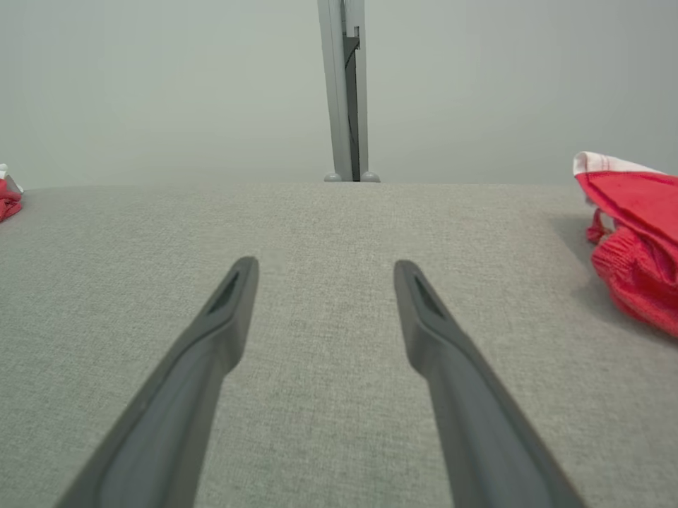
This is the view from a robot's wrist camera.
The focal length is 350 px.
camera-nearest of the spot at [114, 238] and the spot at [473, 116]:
spot at [114, 238]
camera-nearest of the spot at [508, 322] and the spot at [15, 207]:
spot at [508, 322]
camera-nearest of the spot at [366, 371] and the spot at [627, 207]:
spot at [366, 371]
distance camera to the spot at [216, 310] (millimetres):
85
